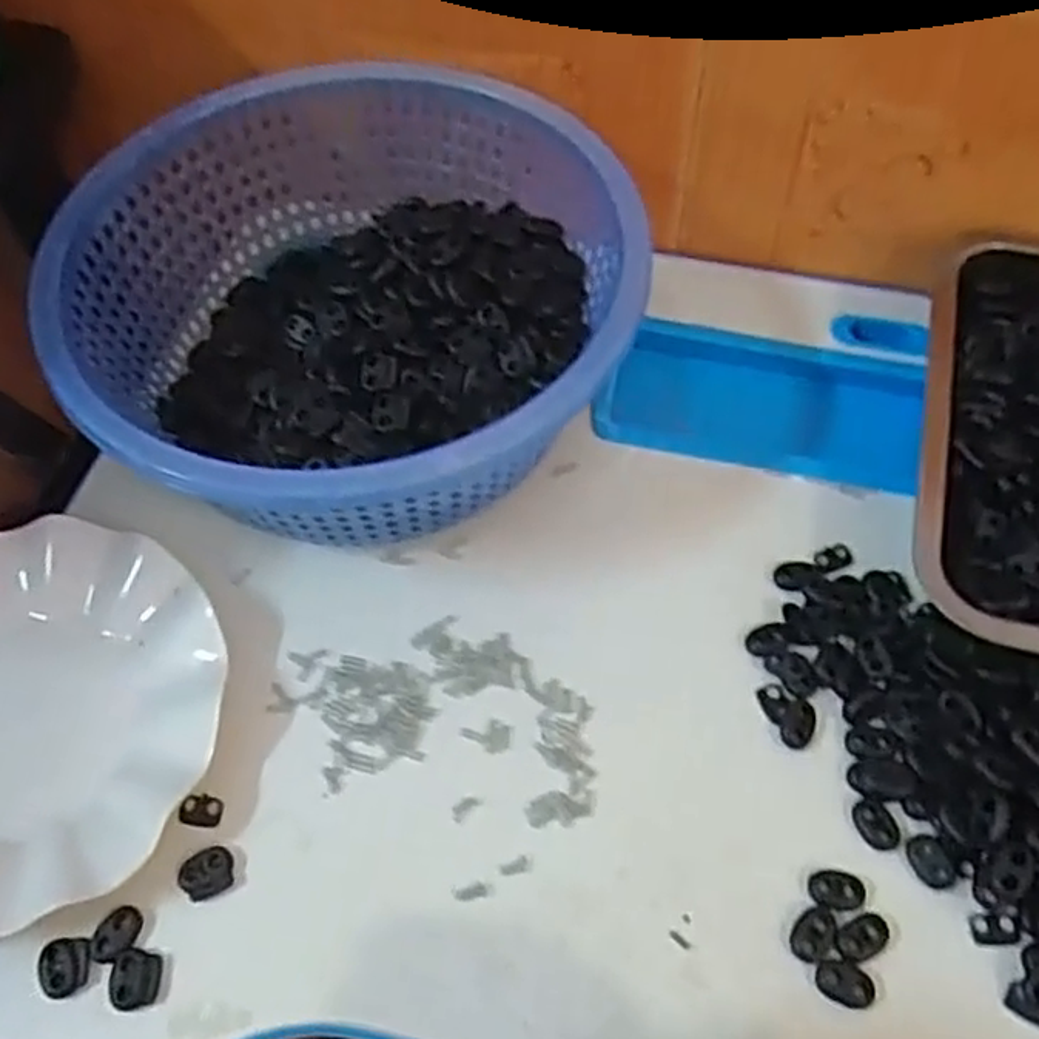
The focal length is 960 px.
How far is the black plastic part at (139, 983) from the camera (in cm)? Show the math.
Edge pixels: (133, 947), (133, 1011)
Real span ~ 2.5 cm
Span in the image = 1011 - 947 = 64 px
Depth = focal length * real span / span in the image = 960 * 2.5 / 64 = 37.5 cm
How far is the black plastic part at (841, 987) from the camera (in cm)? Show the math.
Edge pixels: (814, 970), (875, 997)
Real span ~ 2.5 cm
Span in the image = sqrt((875 - 814)**2 + (997 - 970)**2) = 67 px
Depth = focal length * real span / span in the image = 960 * 2.5 / 67 = 35.8 cm
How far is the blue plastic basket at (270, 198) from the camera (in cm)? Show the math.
Edge pixels: (26, 304), (646, 304)
Real span ~ 30.9 cm
Span in the image = 646 - 26 = 620 px
Depth = focal length * real span / span in the image = 960 * 30.9 / 620 = 47.8 cm
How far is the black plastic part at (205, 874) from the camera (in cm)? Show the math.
Edge pixels: (177, 876), (235, 876)
Real span ~ 2.3 cm
Span in the image = 235 - 177 = 58 px
Depth = focal length * real span / span in the image = 960 * 2.3 / 58 = 38.1 cm
